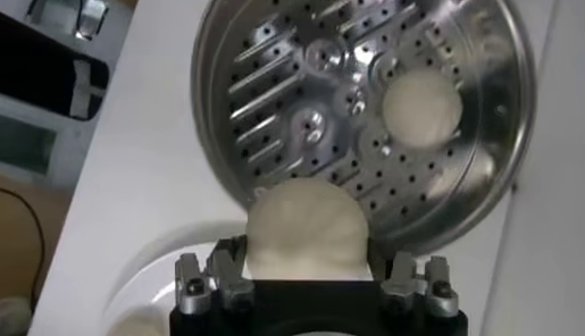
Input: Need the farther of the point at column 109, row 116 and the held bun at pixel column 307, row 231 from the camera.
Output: The farther one is the point at column 109, row 116.
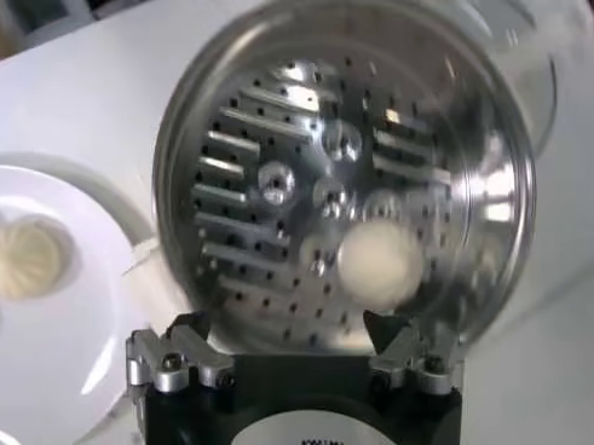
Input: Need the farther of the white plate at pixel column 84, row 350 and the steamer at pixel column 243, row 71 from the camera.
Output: The farther one is the white plate.
